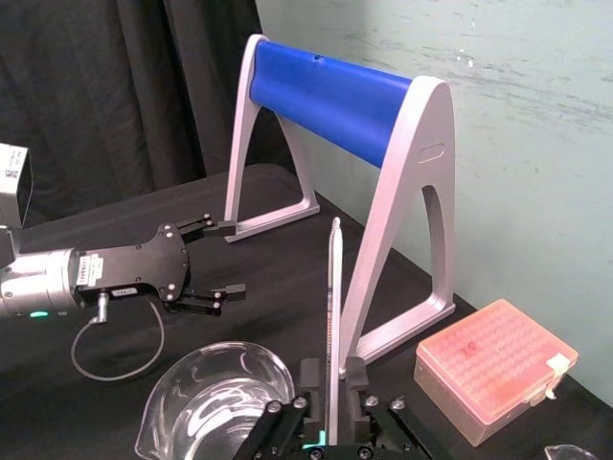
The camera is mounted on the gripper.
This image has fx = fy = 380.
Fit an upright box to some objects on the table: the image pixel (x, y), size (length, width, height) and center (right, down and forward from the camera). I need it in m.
pink pipette tip box: [484, 370]; [0.113, 0.084, 0.055]; [0.169, 0.131, 0.342] m

